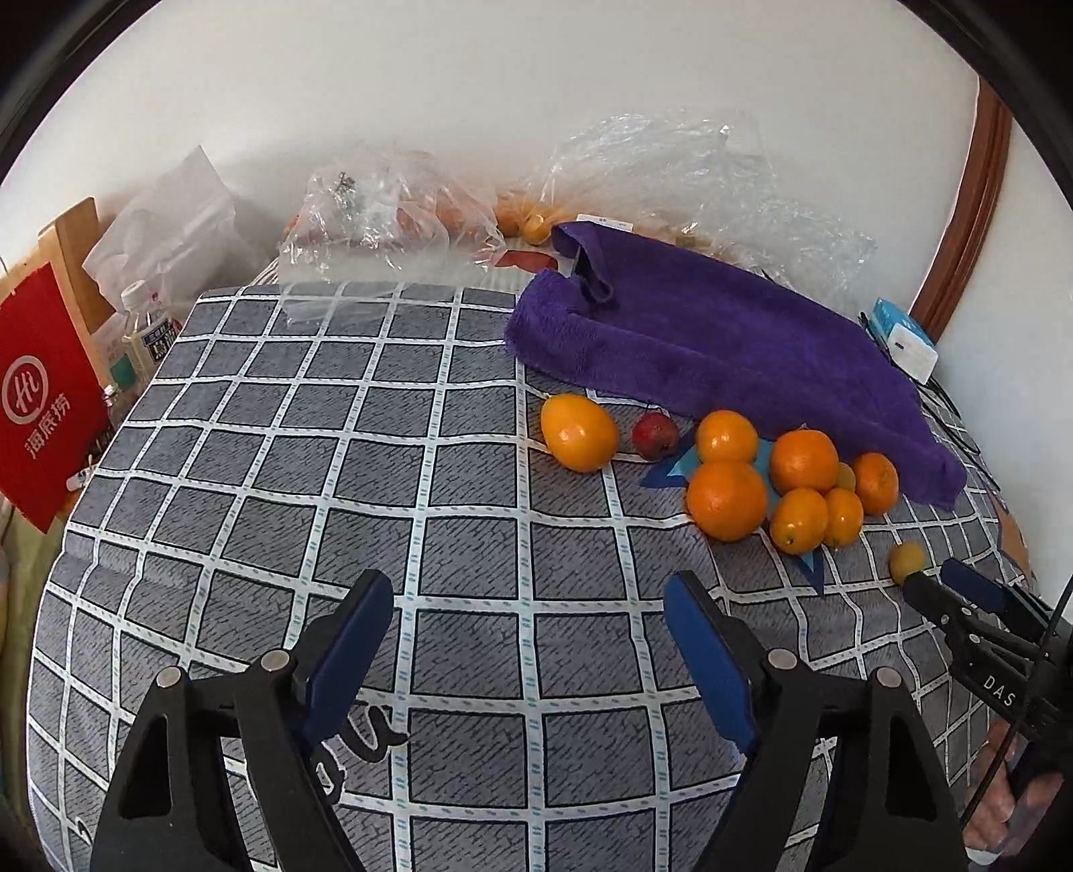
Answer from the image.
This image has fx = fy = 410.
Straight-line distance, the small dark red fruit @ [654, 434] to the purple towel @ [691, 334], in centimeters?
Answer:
My estimate is 14.3 centimeters.
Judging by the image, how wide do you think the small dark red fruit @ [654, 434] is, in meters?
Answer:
roughly 0.023 meters
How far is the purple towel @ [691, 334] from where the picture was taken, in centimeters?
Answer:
The camera is 28.6 centimeters from the purple towel @ [691, 334].
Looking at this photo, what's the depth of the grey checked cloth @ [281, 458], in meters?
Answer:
The grey checked cloth @ [281, 458] sits about 0.170 meters away.
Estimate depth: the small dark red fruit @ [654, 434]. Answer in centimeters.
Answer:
Its depth is about 19.0 centimeters.
